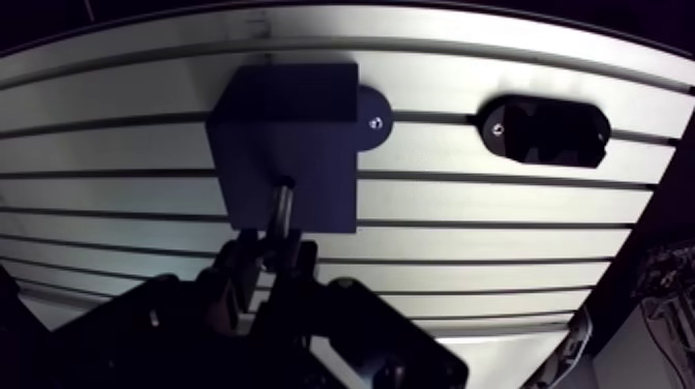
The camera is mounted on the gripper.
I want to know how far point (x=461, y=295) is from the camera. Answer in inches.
Close to 15.4 inches.
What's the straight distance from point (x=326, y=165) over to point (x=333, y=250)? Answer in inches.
About 6.5 inches, straight-line.
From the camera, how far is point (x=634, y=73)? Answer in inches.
About 8.5 inches.
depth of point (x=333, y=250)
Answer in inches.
I'd say 13.7 inches.
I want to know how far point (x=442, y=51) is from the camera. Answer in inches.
Estimated at 8.8 inches.
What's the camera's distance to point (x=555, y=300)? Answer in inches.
15.7 inches from the camera.
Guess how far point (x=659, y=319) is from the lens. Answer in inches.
67.8 inches, roughly.
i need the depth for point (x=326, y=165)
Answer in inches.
Looks like 7.7 inches.
